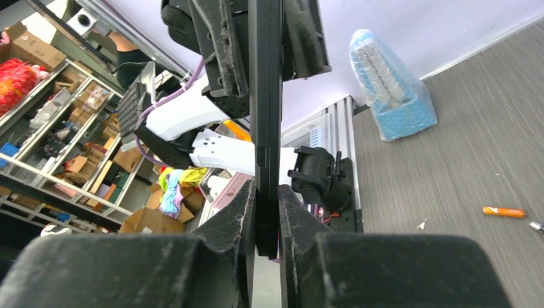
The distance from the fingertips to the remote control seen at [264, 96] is 2.4 inches.
